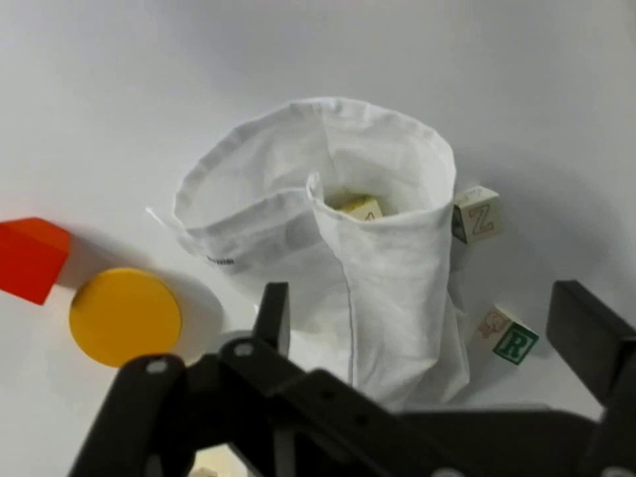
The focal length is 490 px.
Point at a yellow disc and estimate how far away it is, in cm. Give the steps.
Pixel: (125, 316)
Edges: (70, 331), (176, 299)
Size in pixels = sqrt((176 - 70)^2 + (331 - 299)^2) = 111 px
Actual size: about 7.1 cm
Distance = focal length * actual size / size in pixels = 490 * 7.1 / 111 = 31.3 cm
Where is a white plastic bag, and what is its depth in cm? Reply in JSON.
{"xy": [393, 279], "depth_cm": 27.5}
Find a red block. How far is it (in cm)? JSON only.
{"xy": [22, 258], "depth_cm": 29.2}
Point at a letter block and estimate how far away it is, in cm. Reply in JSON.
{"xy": [365, 209], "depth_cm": 31.8}
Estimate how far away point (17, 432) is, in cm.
36.2
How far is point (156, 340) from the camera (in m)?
0.34
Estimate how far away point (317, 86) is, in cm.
32.3
